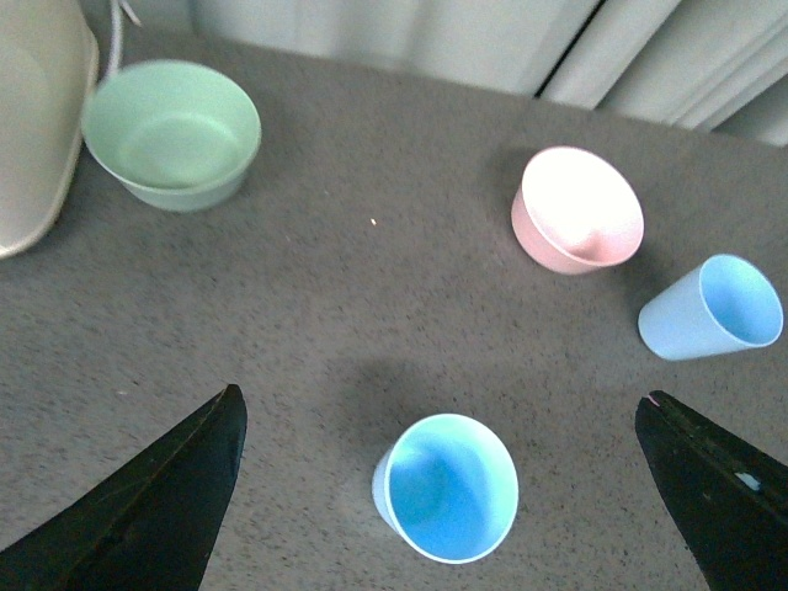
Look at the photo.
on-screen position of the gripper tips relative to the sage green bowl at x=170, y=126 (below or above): below
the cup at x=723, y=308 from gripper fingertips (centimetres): 40.9
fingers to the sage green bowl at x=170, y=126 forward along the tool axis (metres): 0.336
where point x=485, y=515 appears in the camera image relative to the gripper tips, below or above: below
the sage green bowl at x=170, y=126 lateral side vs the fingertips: left
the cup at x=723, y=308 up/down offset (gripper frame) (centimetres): 14.0 down
